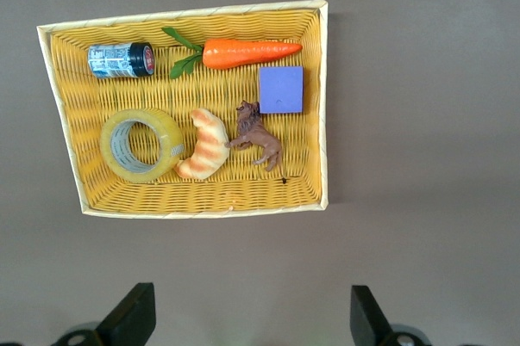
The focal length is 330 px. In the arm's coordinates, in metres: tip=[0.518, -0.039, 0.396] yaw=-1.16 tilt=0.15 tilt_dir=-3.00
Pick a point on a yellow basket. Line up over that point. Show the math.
Yellow basket: at (240, 189)
Where the gripper would land: (278, 148)
Offset right in the picture ~ -0.062 m
Offset up in the picture ~ -0.070 m
Picture right, in the arm's axes = (cos(yaw), sin(yaw)) = (cos(-1.16), sin(-1.16)) = (0.399, -0.917)
Picture up, in the arm's axes = (-sin(yaw), cos(yaw)) = (0.917, 0.399)
Move = offset right * picture right + offset up * picture up = -0.062 * (0.399, -0.917) + (-0.070) * (0.917, 0.399) = (-0.089, 0.029) m
Target = tip + move = (0.518, -0.039) + (-0.089, 0.029) = (0.429, -0.010) m
Distance to move = sqrt((-0.089)**2 + 0.029**2) = 0.094 m
Lined up already (within 0.02 m)? 0.094 >= 0.02, so no
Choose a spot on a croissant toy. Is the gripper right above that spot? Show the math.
Croissant toy: at (211, 153)
Where the gripper would land: (278, 148)
Offset right in the picture ~ -0.102 m
Offset up in the picture ~ -0.006 m
Picture right, in the arm's axes = (cos(yaw), sin(yaw)) = (cos(-1.16), sin(-1.16)) = (0.399, -0.917)
Picture up, in the arm's axes = (-sin(yaw), cos(yaw)) = (0.917, 0.399)
Move = offset right * picture right + offset up * picture up = -0.102 * (0.399, -0.917) + (-0.006) * (0.917, 0.399) = (-0.046, 0.091) m
Target = tip + move = (0.518, -0.039) + (-0.046, 0.091) = (0.472, 0.052) m
Distance to move = sqrt((-0.046)**2 + 0.091**2) = 0.102 m
Lined up (within 0.02 m)? 0.102 >= 0.02, so no
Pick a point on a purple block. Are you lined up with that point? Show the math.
Purple block: at (280, 82)
Where the gripper would land: (278, 148)
Offset right in the picture ~ 0.005 m
Offset up in the picture ~ 0.099 m
Picture right, in the arm's axes = (cos(yaw), sin(yaw)) = (cos(-1.16), sin(-1.16)) = (0.399, -0.917)
Picture up, in the arm's axes = (-sin(yaw), cos(yaw)) = (0.917, 0.399)
Move = offset right * picture right + offset up * picture up = 0.005 * (0.399, -0.917) + 0.099 * (0.917, 0.399) = (0.093, 0.035) m
Target = tip + move = (0.518, -0.039) + (0.093, 0.035) = (0.611, -0.004) m
Distance to move = sqrt(0.093**2 + 0.035**2) = 0.099 m
Lined up (within 0.02 m)? 0.099 >= 0.02, so no
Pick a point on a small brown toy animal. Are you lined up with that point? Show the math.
Small brown toy animal: at (252, 131)
Where the gripper would land: (278, 148)
Offset right in the picture ~ -0.039 m
Offset up in the picture ~ 0.028 m
Picture right, in the arm's axes = (cos(yaw), sin(yaw)) = (cos(-1.16), sin(-1.16)) = (0.399, -0.917)
Picture up, in the arm's axes = (-sin(yaw), cos(yaw)) = (0.917, 0.399)
Move = offset right * picture right + offset up * picture up = -0.039 * (0.399, -0.917) + 0.028 * (0.917, 0.399) = (0.010, 0.047) m
Target = tip + move = (0.518, -0.039) + (0.010, 0.047) = (0.528, 0.008) m
Distance to move = sqrt(0.010**2 + 0.047**2) = 0.048 m
Lined up (within 0.02 m)? 0.048 >= 0.02, so no
